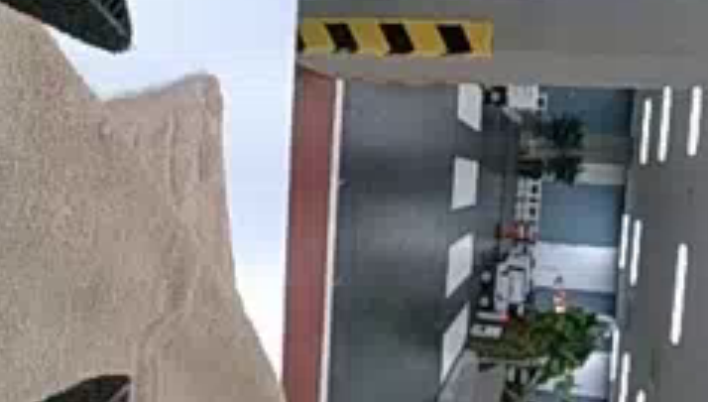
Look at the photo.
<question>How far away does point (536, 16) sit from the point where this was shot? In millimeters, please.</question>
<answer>Looks like 1959 mm.</answer>
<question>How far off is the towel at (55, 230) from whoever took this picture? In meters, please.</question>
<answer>It's roughly 0.297 m from the lens.</answer>
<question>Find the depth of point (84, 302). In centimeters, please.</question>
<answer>I'd estimate 32.4 cm.</answer>
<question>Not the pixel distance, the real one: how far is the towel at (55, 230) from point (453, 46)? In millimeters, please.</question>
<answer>Close to 1886 mm.</answer>
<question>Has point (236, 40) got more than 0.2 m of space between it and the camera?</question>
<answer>Yes.</answer>
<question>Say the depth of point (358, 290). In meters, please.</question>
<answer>3.689 m or so.</answer>
